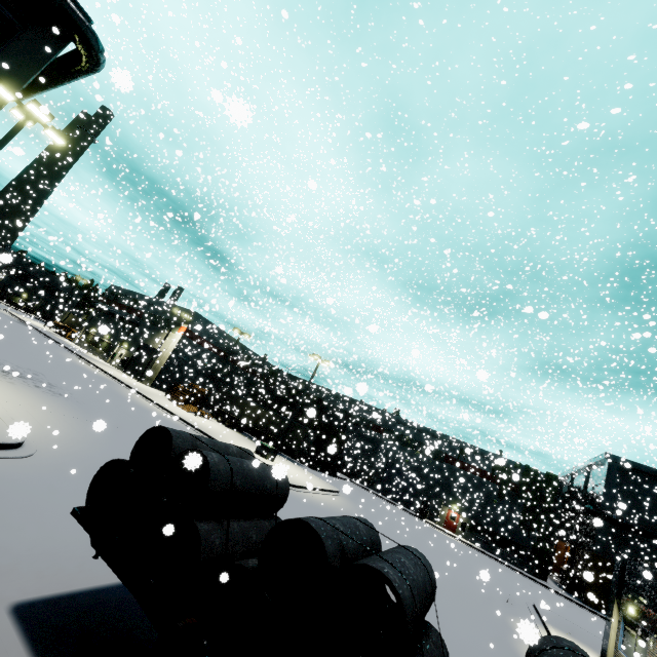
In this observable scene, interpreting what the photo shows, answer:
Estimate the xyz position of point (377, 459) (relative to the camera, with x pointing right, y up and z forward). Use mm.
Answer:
(7088, -19025, 47750)

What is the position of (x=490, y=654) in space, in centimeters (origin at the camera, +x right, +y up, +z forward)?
(549, -1108, 1116)

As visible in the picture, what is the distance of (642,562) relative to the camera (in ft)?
50.0

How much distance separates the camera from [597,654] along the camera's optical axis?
54.6ft

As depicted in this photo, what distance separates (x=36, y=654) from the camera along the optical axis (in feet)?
14.2

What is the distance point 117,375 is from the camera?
120 feet

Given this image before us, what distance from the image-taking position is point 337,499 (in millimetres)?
26844

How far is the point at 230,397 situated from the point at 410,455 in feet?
85.8

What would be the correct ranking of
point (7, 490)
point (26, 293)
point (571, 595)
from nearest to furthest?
point (7, 490)
point (571, 595)
point (26, 293)

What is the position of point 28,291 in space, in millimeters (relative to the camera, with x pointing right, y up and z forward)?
(-64727, 8077, 70812)

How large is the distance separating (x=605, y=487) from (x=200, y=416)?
45628 millimetres

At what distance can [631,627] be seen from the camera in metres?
14.9

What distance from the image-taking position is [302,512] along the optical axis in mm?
17641

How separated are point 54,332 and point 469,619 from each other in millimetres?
67723

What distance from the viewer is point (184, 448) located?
16.9 ft

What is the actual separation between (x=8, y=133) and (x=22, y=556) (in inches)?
569

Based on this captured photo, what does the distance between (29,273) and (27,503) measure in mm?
94917

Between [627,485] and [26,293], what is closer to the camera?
[627,485]

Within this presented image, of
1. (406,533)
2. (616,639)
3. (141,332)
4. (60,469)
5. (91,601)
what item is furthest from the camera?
(141,332)

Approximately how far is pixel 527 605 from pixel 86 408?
2945 centimetres

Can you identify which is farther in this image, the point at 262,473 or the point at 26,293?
the point at 26,293

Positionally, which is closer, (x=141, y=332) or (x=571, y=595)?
(x=571, y=595)

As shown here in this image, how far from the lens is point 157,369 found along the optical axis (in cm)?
4147
